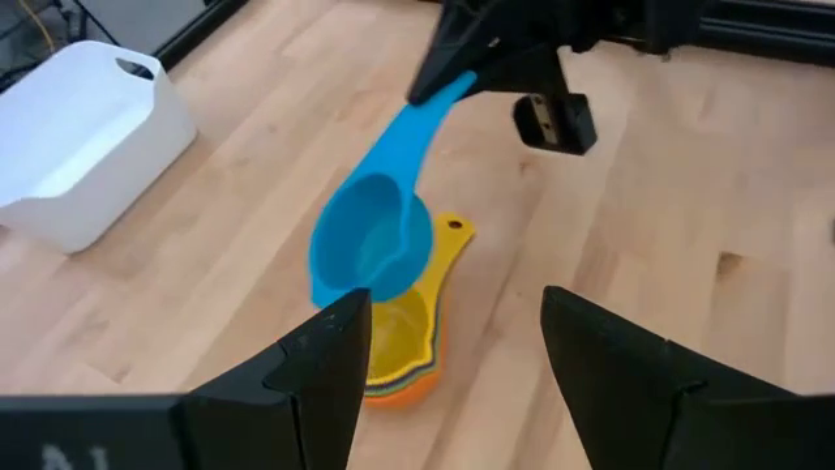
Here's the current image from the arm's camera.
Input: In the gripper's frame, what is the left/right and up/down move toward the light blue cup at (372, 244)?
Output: It's 3.6 cm left and 2.3 cm down in the gripper's frame.
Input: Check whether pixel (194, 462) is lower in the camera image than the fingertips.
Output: Yes.
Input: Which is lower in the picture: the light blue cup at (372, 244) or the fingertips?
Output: In the picture, the fingertips appear lower than the light blue cup at (372, 244).
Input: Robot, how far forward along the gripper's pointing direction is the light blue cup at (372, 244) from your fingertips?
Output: Roughly 11.0 cm ahead of the tips.
